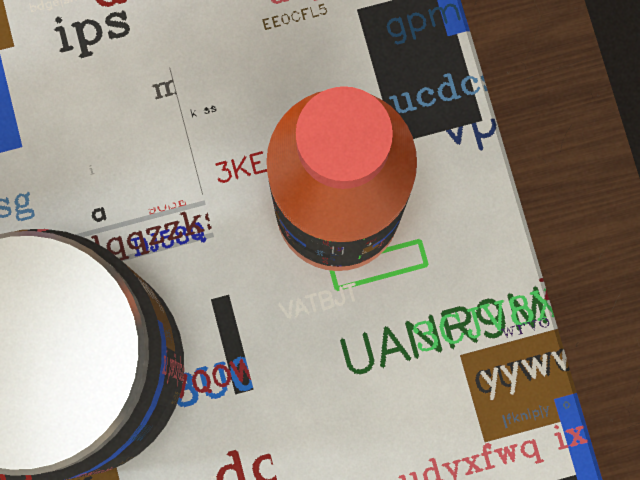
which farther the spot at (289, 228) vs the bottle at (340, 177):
The spot at (289, 228).
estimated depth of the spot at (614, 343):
1.334 m.
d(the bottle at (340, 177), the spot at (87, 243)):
0.104 m.
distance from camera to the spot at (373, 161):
0.405 m.
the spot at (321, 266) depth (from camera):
0.534 m.
